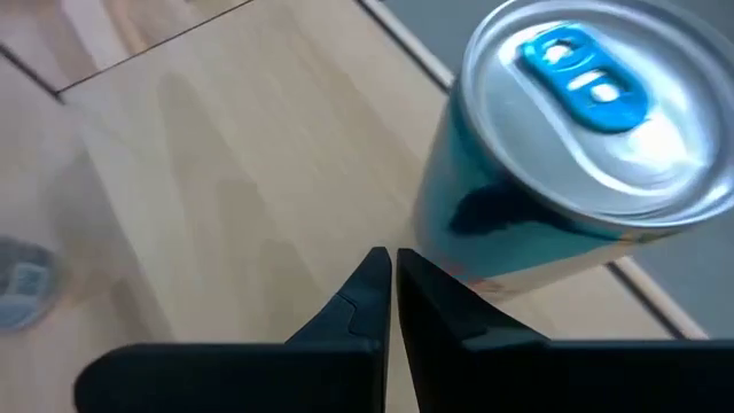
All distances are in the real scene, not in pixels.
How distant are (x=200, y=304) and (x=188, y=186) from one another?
66 mm

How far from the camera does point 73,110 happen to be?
8.97 inches

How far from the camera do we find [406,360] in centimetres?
17.3

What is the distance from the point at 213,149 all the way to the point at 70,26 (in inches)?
8.92

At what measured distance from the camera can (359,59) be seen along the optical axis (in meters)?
0.240

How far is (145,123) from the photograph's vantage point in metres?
0.224

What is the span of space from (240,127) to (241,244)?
0.238 feet

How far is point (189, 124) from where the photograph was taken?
0.223 metres

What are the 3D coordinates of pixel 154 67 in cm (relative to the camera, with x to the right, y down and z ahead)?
(-13.6, -8.8, 23.9)

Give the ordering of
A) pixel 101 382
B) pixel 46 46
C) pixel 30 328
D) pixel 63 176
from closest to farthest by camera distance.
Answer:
pixel 101 382
pixel 30 328
pixel 63 176
pixel 46 46

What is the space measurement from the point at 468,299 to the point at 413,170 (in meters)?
0.141

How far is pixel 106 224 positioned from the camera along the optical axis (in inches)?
9.76

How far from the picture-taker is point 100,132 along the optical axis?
22.2cm

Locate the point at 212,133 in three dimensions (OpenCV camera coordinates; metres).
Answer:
(-0.090, -0.041, 0.220)

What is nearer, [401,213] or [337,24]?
[401,213]

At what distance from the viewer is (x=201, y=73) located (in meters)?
0.237

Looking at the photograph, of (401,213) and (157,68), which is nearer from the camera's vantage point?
(401,213)

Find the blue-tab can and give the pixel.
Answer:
(460, 248)
